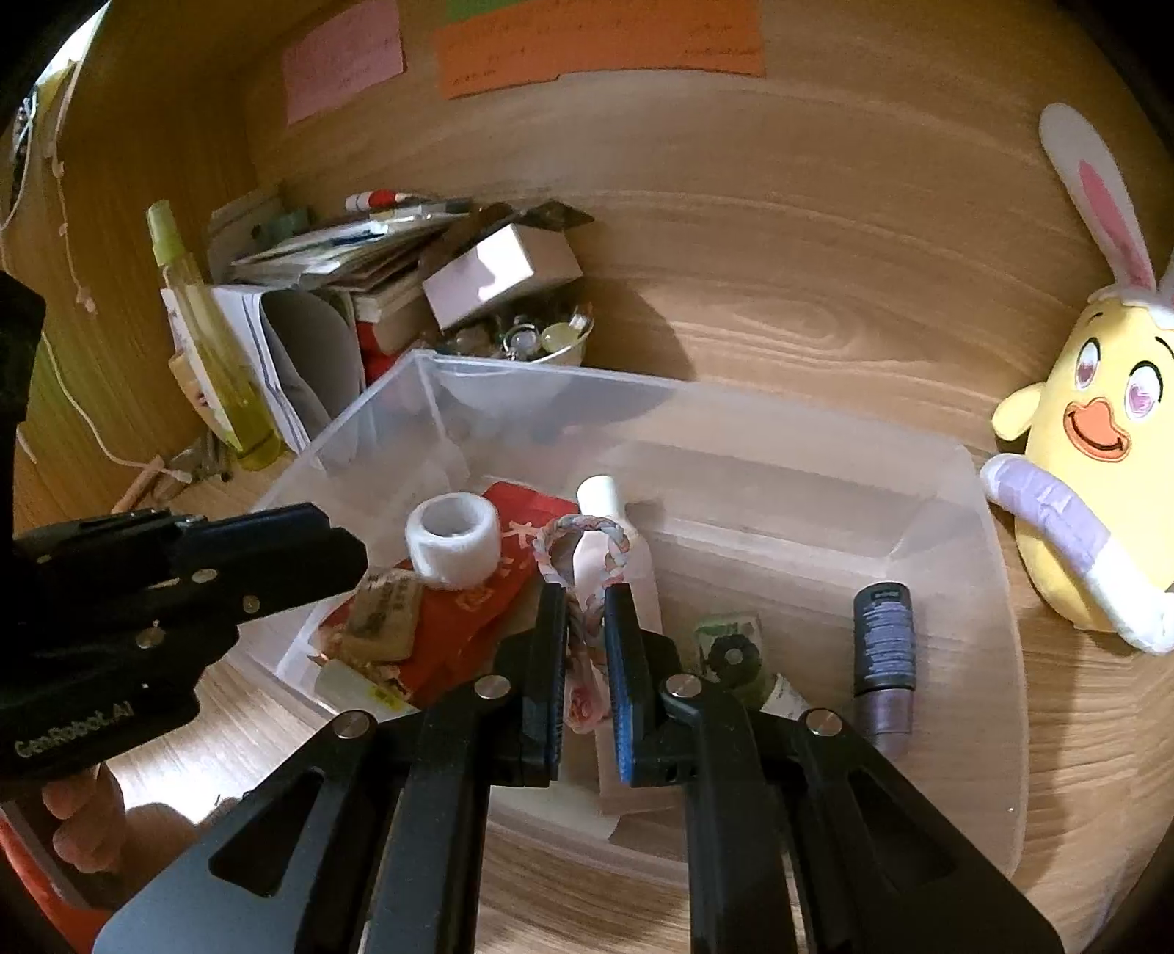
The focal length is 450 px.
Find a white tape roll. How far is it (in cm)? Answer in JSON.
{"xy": [451, 539], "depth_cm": 16.9}
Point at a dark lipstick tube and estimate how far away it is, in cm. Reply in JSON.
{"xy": [885, 638], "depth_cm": 13.3}
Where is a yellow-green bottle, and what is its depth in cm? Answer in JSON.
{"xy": [213, 344], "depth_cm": 22.2}
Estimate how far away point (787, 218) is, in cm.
20.5
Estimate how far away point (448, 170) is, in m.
0.257
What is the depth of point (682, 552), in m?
0.207
